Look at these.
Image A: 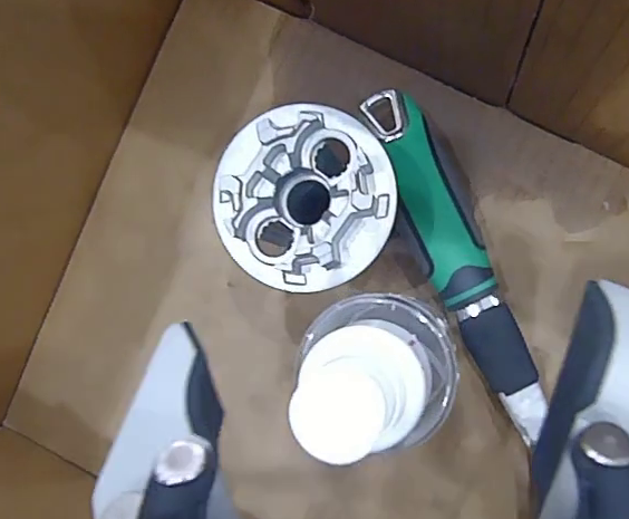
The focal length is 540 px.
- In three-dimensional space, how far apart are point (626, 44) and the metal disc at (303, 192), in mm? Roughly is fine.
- ~101 millimeters
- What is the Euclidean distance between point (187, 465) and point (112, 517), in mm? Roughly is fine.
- ~13 millimeters
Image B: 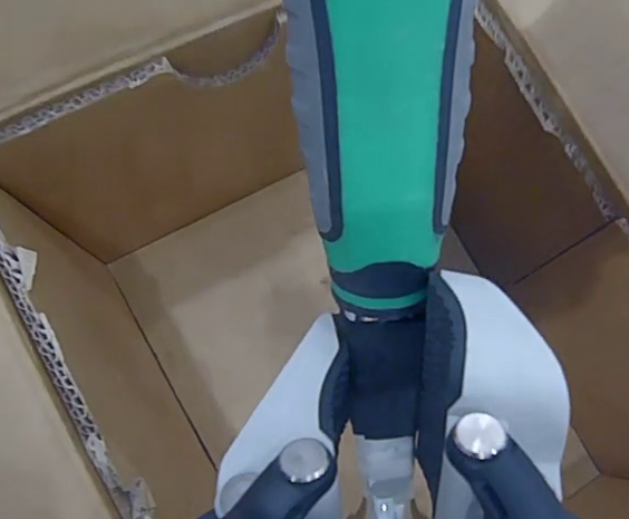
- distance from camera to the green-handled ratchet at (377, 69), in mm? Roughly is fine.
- ~86 millimeters
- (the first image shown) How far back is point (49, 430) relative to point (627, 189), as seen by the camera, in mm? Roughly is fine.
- ~53 millimeters
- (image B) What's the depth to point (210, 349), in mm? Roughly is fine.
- ~354 millimeters
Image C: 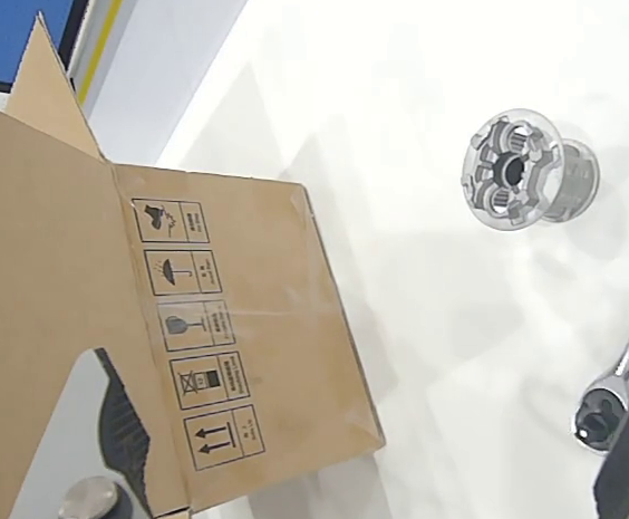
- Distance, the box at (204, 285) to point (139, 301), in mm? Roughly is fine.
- ~46 millimeters
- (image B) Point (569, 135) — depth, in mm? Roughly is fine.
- ~230 millimeters
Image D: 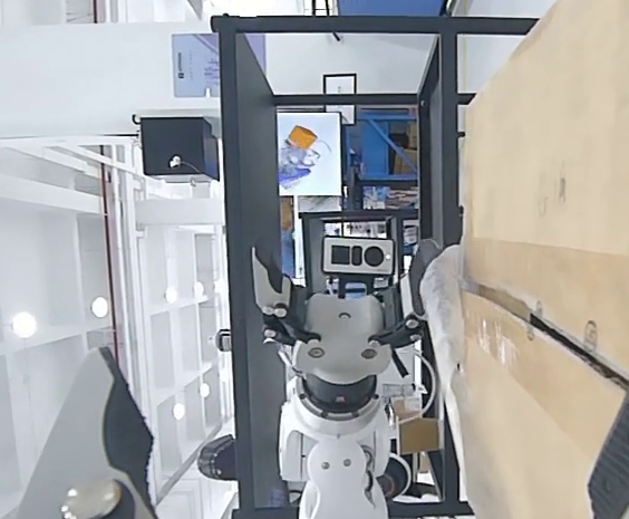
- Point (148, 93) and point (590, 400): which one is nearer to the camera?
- Point (590, 400)
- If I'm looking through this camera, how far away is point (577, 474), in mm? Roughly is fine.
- ~158 millimeters
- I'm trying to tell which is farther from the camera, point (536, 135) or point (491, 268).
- Point (491, 268)
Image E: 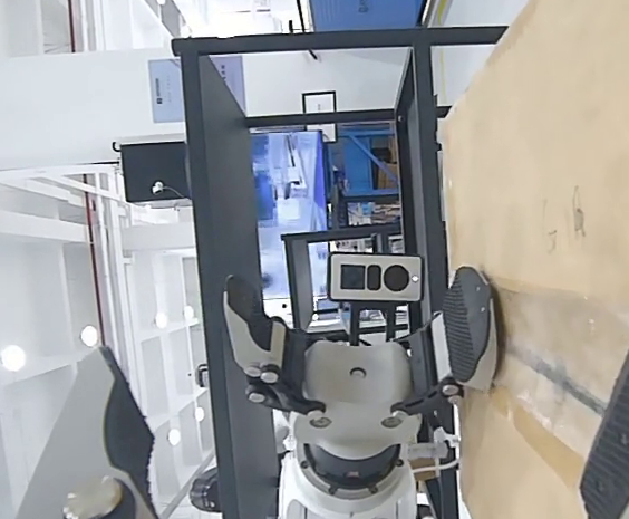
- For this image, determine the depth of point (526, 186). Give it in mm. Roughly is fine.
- ~179 millimeters
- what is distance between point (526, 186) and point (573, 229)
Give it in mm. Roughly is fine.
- ~38 millimeters
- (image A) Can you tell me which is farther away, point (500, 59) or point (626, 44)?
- Point (500, 59)
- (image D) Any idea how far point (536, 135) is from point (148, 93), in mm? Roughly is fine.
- ~3613 millimeters
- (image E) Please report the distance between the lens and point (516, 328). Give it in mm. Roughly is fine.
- ~200 millimeters
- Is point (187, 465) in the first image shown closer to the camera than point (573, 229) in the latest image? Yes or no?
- Yes
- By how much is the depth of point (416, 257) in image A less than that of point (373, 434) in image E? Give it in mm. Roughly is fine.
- 85 millimeters
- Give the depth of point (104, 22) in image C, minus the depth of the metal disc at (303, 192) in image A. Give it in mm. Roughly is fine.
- 2595 millimeters
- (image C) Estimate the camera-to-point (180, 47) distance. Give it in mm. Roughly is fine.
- ~2162 millimeters
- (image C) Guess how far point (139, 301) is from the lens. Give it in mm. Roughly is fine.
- ~354 millimeters
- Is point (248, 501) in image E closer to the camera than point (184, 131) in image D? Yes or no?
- Yes
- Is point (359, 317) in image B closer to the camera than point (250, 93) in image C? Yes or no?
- Yes
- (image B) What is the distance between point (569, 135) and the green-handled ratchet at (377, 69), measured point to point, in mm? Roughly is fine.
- ~179 millimeters
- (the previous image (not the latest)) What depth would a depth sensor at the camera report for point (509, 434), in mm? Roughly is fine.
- ~235 millimeters
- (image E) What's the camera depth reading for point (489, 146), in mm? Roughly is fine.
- ~222 millimeters
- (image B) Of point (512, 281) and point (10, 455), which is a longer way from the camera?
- Point (512, 281)
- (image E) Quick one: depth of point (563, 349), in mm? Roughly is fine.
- ~156 millimeters
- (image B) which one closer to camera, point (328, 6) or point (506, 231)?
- Point (328, 6)
